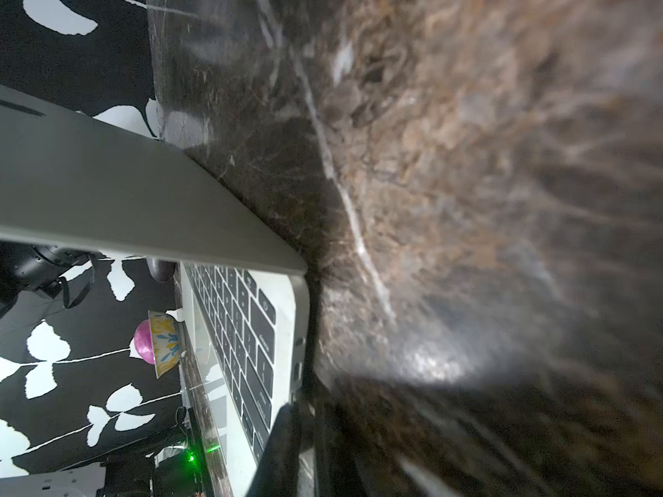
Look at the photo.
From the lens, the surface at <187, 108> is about 248 mm away.
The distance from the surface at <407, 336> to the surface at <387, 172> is 35 mm.
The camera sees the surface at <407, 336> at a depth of 66 mm.
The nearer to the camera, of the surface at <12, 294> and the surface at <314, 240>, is the surface at <314, 240>.
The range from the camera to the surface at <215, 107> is 172 mm.
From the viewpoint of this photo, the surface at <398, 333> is 67 mm away.
